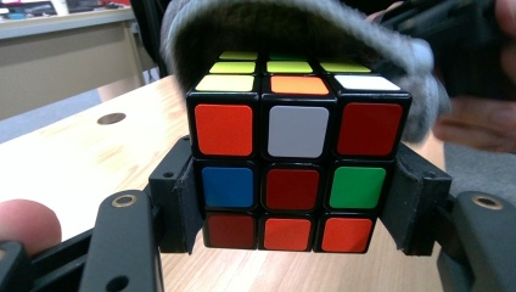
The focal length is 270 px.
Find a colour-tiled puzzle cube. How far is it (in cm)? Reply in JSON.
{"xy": [296, 118], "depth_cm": 7.5}
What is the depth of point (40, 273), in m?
0.063
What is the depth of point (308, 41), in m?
0.138
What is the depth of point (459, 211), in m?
0.065
